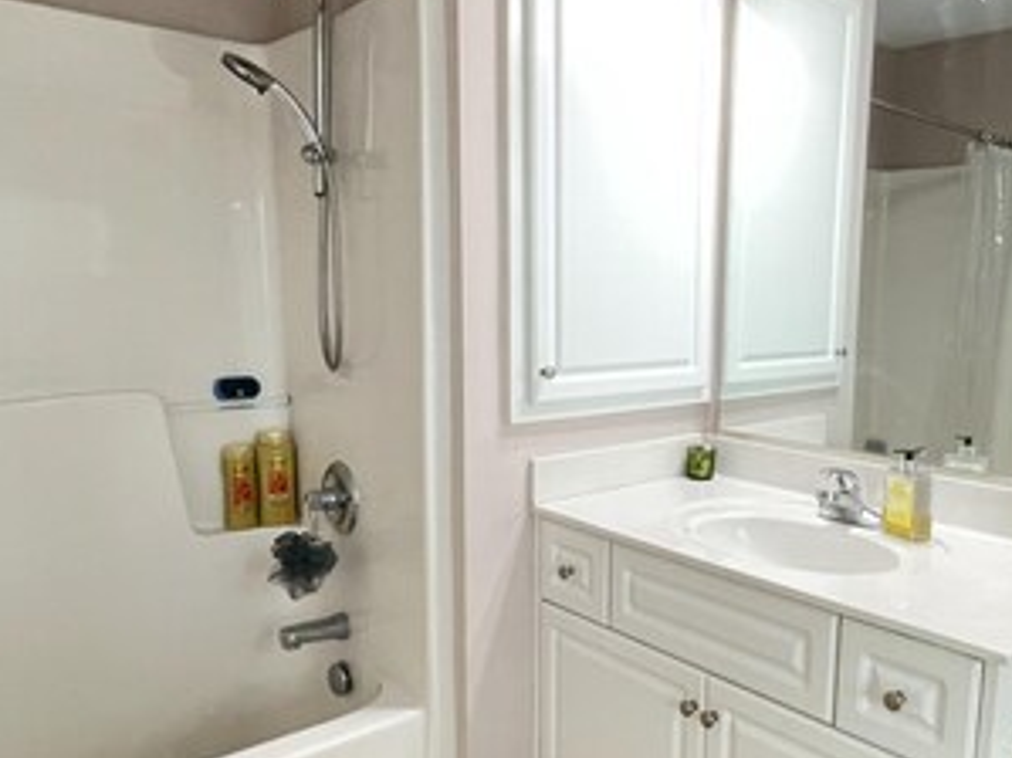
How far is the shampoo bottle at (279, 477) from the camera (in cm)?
214.6
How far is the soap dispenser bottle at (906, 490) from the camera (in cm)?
163.2
